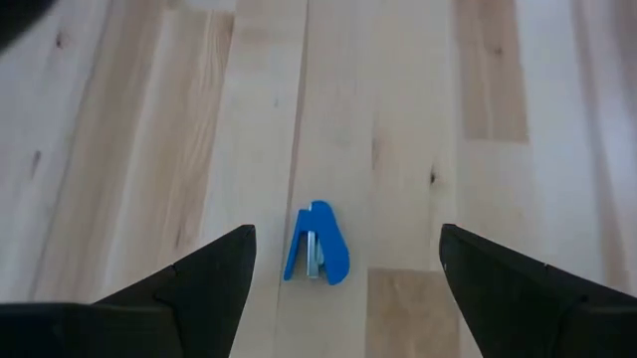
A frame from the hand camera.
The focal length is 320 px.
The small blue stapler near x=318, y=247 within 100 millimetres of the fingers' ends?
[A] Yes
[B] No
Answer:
[A] Yes
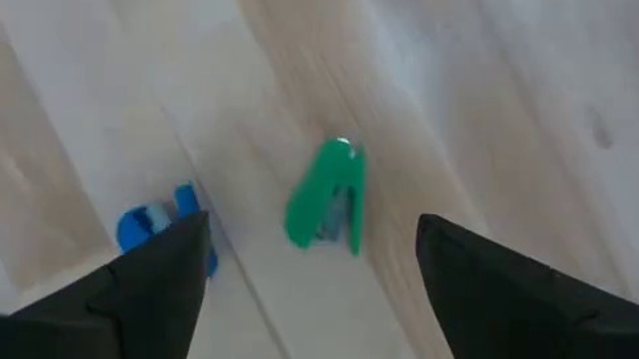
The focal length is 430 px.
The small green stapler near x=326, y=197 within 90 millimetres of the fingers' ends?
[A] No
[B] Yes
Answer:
[B] Yes
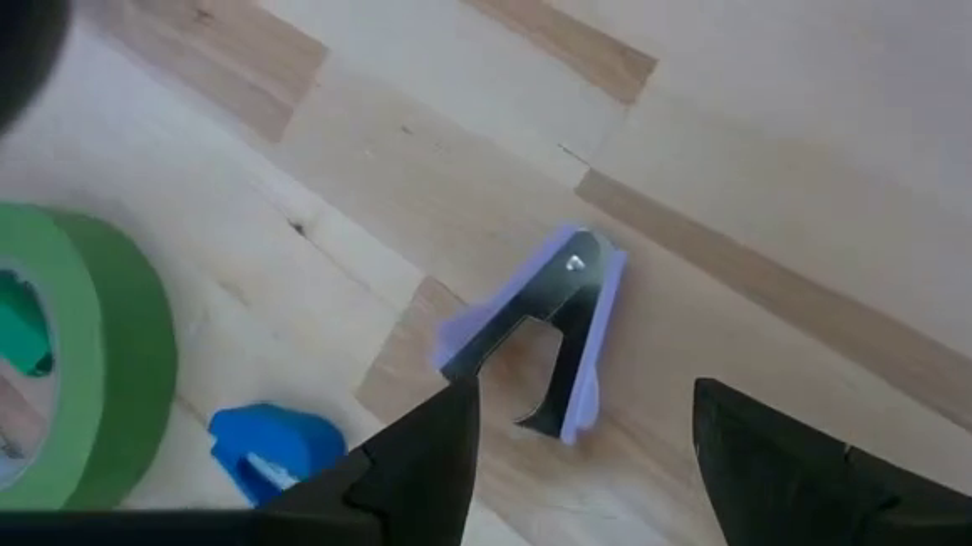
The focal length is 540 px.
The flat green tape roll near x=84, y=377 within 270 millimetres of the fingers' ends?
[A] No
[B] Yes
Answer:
[B] Yes
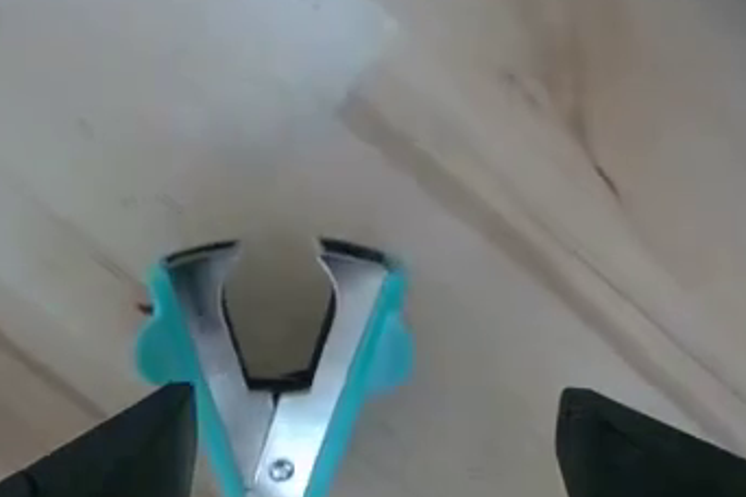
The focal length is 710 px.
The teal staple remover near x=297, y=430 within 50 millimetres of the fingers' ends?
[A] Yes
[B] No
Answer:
[A] Yes
